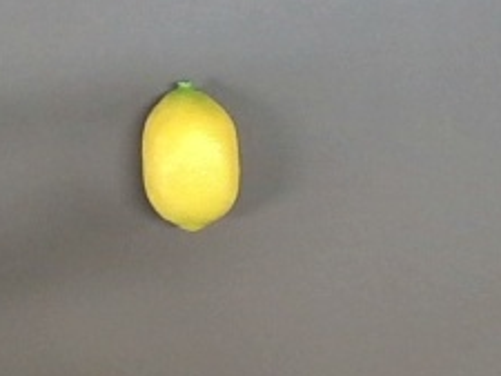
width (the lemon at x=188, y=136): 0.057 m
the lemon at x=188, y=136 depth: 0.513 m
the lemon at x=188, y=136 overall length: 0.091 m
